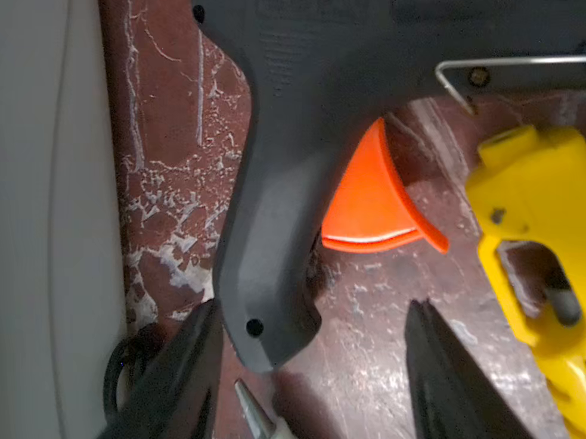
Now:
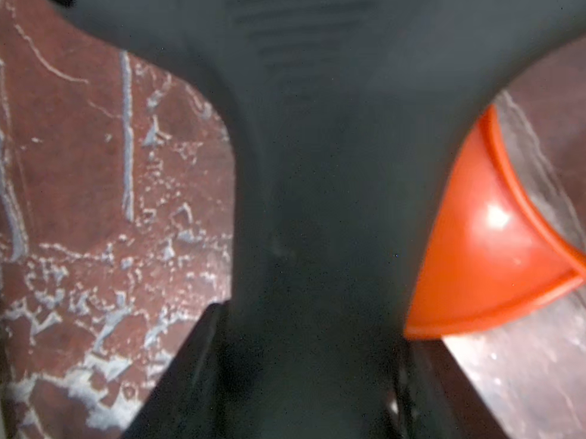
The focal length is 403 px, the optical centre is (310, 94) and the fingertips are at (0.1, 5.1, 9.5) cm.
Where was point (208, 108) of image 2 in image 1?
[243, 75]
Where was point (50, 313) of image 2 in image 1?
[153, 206]
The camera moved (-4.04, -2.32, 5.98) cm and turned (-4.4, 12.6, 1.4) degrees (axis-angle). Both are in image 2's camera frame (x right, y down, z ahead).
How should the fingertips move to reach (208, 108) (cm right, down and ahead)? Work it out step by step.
Match in image 1: (243, 75)
Lens distortion: small
Corrected for the turn = (243, 75) rotated by (4.4, -12.6, -1.4) degrees = (145, 44)
Parallax in y = 44 - 108 = -64 px
Pixels from centre = 44 - 94 = -50 px
Depth = (focal length * move down - pixels from centre * move ahead) / parallax = (403 * (-2.32) - (-50) * 5.98) / (-64) = (-934.96 - (-299)) / (-64) = -635.96 / (-64) = 9.9 cm
Right of the camera = (x - centre x) * depth / focal length = (208 - 310) * 9.9 / 403 = -2.5 cm
Down from the camera = (y - centre y) * depth / focal length = (108 - 94) * 9.9 / 403 = 0.3 cm
From the fingertips = (right, down, depth) - fingertips = (-2.5, 0.3, 9.9) - (0.1, 5.1, 9.5) = (-2.6, -4.8, 0.4) cm
Between the fingers? no
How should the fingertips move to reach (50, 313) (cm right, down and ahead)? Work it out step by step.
Match in image 1: (153, 206)
Lens distortion: small
Corrected for the turn = (153, 206) rotated by (4.4, -12.6, -1.4) degrees = (47, 190)
Parallax in y = 190 - 313 = -123 px
Pixels from centre = 190 - 94 = 96 px
Depth = (focal length * move down - pixels from centre * move ahead) / parallax = (403 * (-2.32) - 96 * 5.98) / (-123) = (-934.96 - 574.08) / (-123) = -1509.04 / (-123) = 12.3 cm
Right of the camera: about -8.0 cm
Down from the camera: about 6.3 cm
From the fingertips = (right, down, depth) - fingertips = (-8.0, 6.3, 12.3) - (0.1, 5.1, 9.5) = (-8.1, 1.2, 2.8) cm
Between the fingers? no
